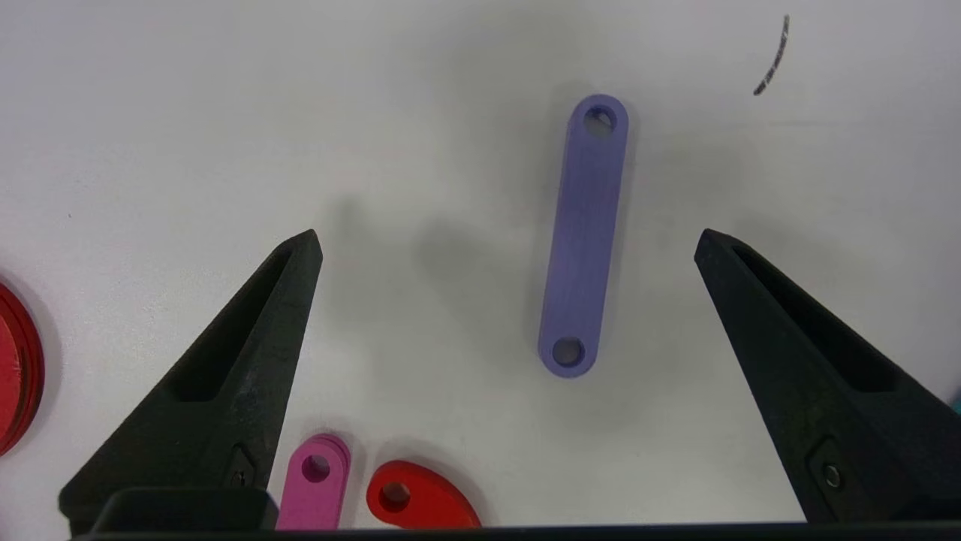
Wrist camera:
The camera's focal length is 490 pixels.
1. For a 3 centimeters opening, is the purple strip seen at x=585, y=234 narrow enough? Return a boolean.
true
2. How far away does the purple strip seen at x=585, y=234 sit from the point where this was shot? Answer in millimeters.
around 148 millimeters
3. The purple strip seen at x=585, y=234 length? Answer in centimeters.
around 8.7 centimeters
